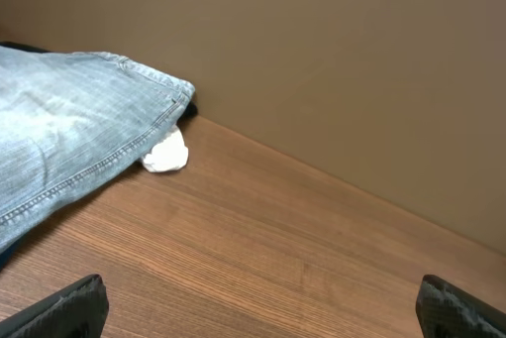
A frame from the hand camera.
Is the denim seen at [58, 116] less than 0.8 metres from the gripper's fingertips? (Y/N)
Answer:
Y.
